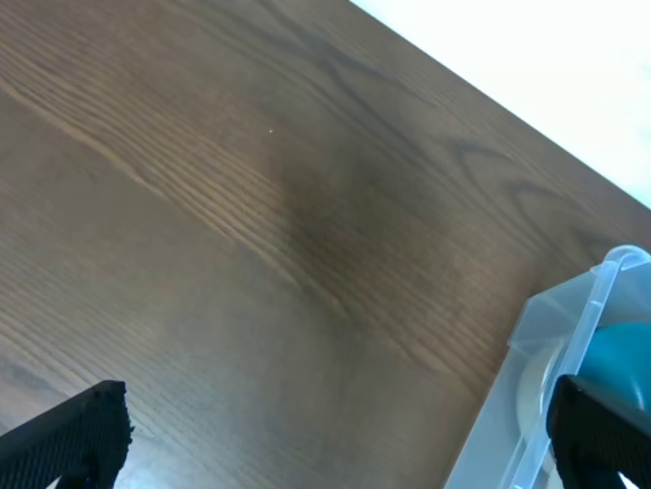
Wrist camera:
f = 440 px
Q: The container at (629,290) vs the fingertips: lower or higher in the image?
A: higher
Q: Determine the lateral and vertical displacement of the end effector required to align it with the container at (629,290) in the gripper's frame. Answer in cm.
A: 28.3 centimetres to the right / 14.6 centimetres down
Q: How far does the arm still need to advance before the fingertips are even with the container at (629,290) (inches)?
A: 11.0 inches
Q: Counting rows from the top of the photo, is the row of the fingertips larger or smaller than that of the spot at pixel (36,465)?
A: smaller
